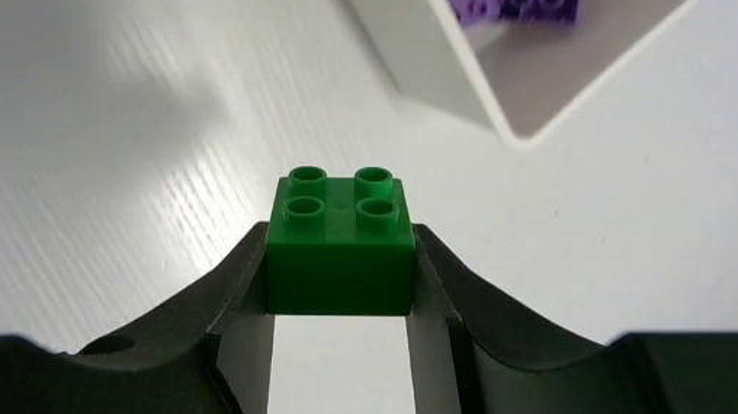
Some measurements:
Q: From this photo, how wide is the small green brick? Round it.
A: The estimated width of the small green brick is 0.03 m.
Q: Please report the distance between the lens and the small green brick. Round it.
A: The distance between the camera and the small green brick comes out to 0.12 m.
